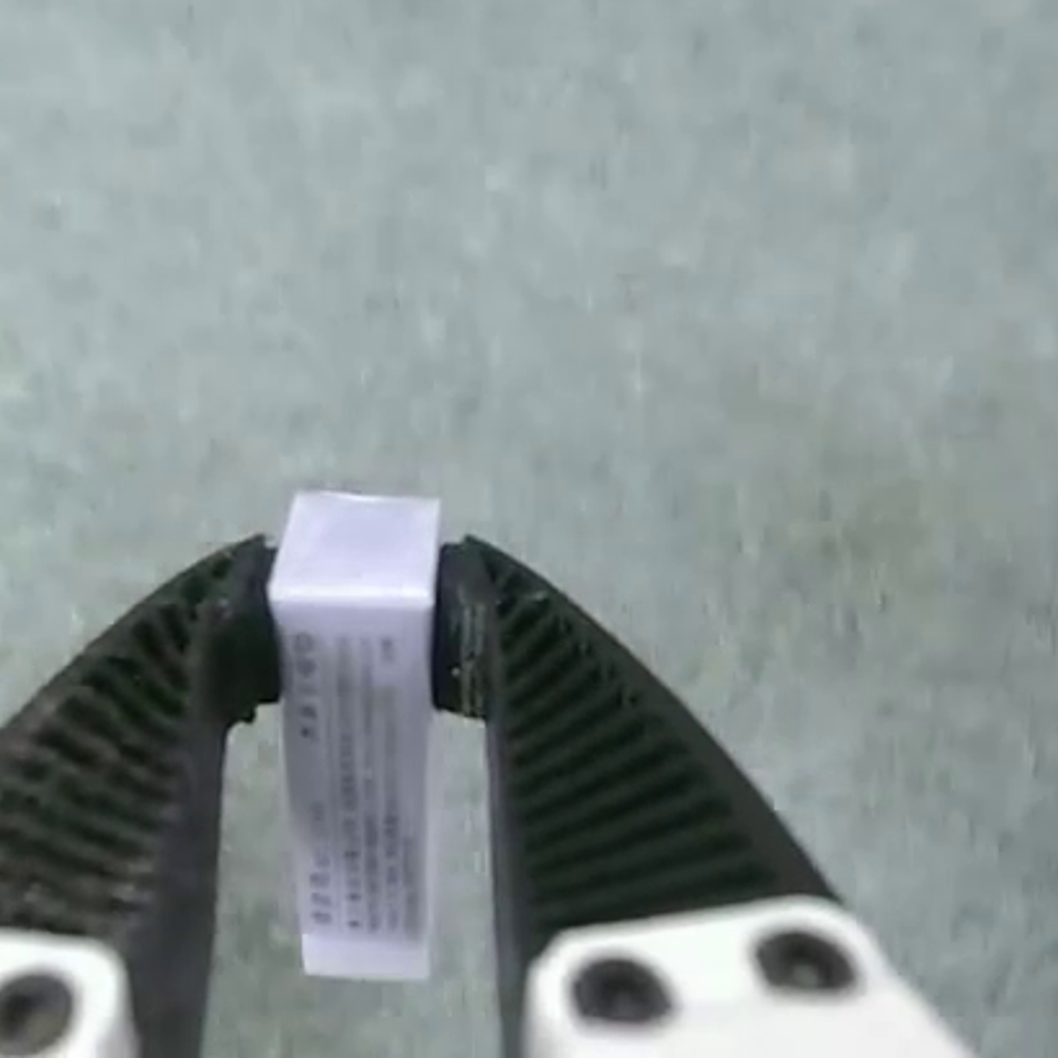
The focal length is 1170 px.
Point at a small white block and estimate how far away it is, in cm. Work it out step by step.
Position in the image: (362, 772)
Opposite edges: (284, 733), (431, 737)
Apparent size = √((431 − 284)² + (737 − 733)²) = 147 px
Real size ≈ 1.7 cm
Distance from the camera = focal length × real size ÷ apparent size = 1170 × 1.7 ÷ 147 = 13.5 cm
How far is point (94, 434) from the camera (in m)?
0.289
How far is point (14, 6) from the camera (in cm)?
31.9
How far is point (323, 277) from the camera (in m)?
0.305
